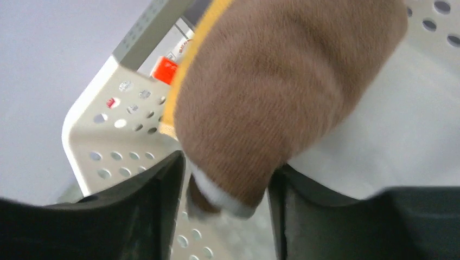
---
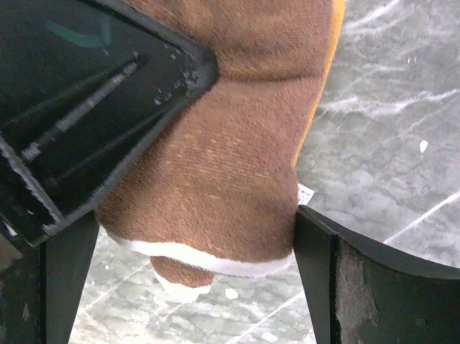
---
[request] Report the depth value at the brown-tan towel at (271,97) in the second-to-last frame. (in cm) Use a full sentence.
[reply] The distance from the camera to the brown-tan towel at (271,97) in the second-to-last frame is 11.1 centimetres.
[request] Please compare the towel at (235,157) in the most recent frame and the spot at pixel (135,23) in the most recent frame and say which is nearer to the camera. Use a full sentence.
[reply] Comparing the towel at (235,157) in the most recent frame and the spot at pixel (135,23) in the most recent frame, the smaller distance from the camera belongs to the spot at pixel (135,23) in the most recent frame.
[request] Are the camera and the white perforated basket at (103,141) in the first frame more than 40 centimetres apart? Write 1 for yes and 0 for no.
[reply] 0
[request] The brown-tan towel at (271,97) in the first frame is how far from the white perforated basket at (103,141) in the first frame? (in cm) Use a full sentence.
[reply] The segment joining the white perforated basket at (103,141) in the first frame and the brown-tan towel at (271,97) in the first frame has a length of 12.6 centimetres.
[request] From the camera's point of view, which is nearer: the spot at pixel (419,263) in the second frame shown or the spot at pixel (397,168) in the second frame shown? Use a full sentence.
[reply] Out of the spot at pixel (419,263) in the second frame shown and the spot at pixel (397,168) in the second frame shown, closest to the camera is the spot at pixel (419,263) in the second frame shown.
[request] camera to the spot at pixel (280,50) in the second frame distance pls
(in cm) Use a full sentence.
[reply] The z-distance from the camera to the spot at pixel (280,50) in the second frame is 11.6 centimetres.
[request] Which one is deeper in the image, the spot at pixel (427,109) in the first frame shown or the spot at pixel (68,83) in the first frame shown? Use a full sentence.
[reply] When the spot at pixel (68,83) in the first frame shown and the spot at pixel (427,109) in the first frame shown are compared by camera distance, the farther is the spot at pixel (68,83) in the first frame shown.
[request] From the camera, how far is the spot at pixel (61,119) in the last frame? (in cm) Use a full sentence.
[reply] The scene depth at the spot at pixel (61,119) in the last frame is 7.7 centimetres.
